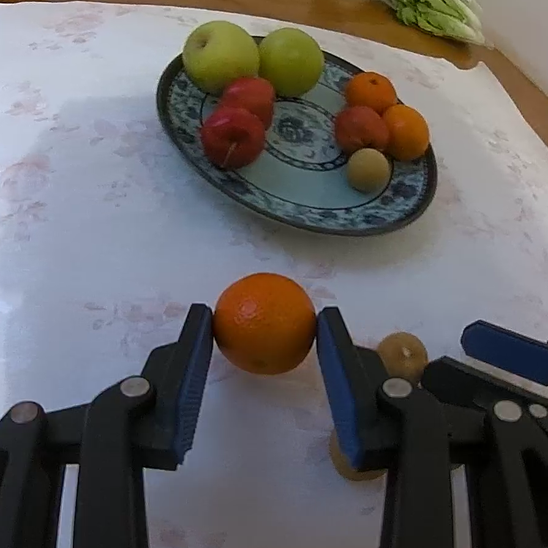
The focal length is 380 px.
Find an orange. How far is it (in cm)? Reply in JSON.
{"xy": [264, 324], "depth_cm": 11.0}
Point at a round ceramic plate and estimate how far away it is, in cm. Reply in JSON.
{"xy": [295, 183], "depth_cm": 19.6}
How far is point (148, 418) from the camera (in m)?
0.072
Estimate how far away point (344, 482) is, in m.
0.117
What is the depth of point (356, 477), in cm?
11.1
